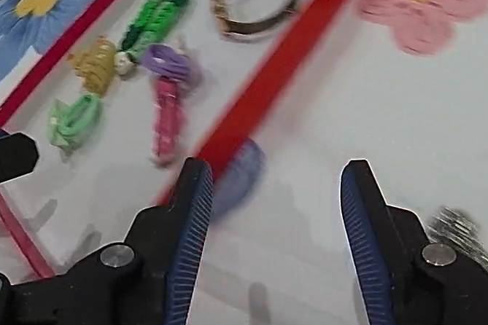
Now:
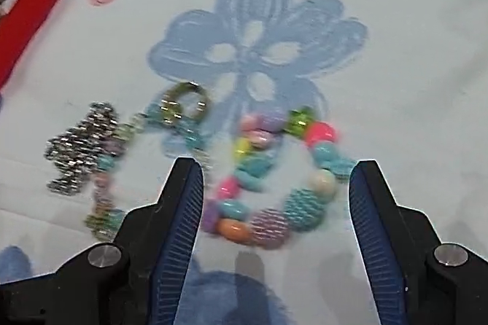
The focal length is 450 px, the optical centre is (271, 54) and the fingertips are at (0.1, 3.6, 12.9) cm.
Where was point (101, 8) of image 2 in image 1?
[416, 59]
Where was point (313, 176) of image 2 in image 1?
out of view
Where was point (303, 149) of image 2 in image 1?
out of view
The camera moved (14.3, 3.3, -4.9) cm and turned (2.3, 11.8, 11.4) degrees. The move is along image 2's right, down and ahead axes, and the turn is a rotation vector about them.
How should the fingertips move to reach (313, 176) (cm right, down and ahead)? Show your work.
Same point in image 1: out of view, so can't triangulate
Depth by eye: about 16.0 cm
Right of the camera: about 1.6 cm
Down from the camera: about 4.5 cm
From the fingertips = (right, down, depth) - fingertips = (1.6, 4.5, 16.0) - (0.1, 3.6, 12.9) = (1.5, 0.9, 3.1) cm
Between the fingers? no
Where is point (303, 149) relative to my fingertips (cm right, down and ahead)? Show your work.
Same point in image 1: out of view, so can't triangulate
Depth by eye: about 17.2 cm
Right of the camera = (x - centre x) * depth / focal length = (303 - 271) * 17.2 / 450 = 1.2 cm
Down from the camera = (y - centre y) * depth / focal length = (149 - 54) * 17.2 / 450 = 3.6 cm
From the fingertips = (right, down, depth) - fingertips = (1.2, 3.6, 17.2) - (0.1, 3.6, 12.9) = (1.1, 0.0, 4.3) cm
Between the fingers? no
